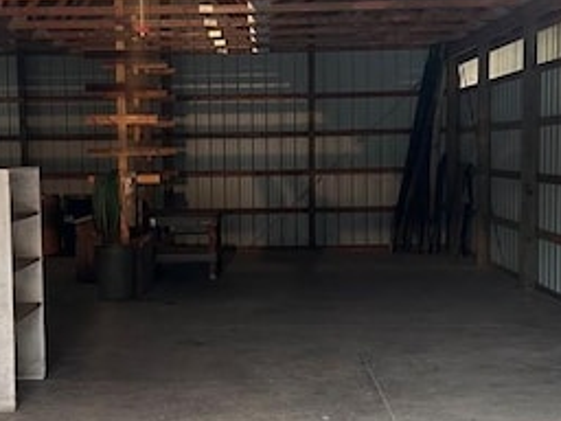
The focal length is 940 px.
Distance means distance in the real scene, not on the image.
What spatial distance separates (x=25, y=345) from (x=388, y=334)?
3.34m

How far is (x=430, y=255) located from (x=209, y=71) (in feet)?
15.8

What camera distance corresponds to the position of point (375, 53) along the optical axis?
52.1ft

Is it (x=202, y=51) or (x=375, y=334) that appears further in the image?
(x=202, y=51)

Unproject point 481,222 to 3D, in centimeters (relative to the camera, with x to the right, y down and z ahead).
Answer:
(283, 18, 1346)

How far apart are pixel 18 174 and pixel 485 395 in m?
3.68

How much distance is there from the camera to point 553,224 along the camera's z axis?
10.5 meters

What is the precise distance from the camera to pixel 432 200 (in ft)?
50.5

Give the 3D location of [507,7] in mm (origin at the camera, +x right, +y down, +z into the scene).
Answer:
(2444, -2187, 10371)

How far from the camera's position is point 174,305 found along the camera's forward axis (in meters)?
10.4

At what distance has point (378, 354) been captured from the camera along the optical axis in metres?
7.80

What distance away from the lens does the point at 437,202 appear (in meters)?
15.2

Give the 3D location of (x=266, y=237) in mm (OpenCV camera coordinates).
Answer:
(-251, 471, 16000)

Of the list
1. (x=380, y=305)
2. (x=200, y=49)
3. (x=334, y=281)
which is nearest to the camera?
(x=380, y=305)

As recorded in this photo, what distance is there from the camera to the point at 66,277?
13003mm

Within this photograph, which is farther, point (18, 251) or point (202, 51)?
point (202, 51)

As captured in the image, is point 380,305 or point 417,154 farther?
point 417,154

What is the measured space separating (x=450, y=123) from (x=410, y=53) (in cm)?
151

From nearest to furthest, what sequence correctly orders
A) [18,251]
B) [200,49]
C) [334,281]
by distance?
[18,251], [334,281], [200,49]

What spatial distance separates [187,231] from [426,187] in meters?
4.36

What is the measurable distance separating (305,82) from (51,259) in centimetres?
514

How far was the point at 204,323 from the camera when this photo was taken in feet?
30.6

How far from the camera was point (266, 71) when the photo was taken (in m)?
15.9
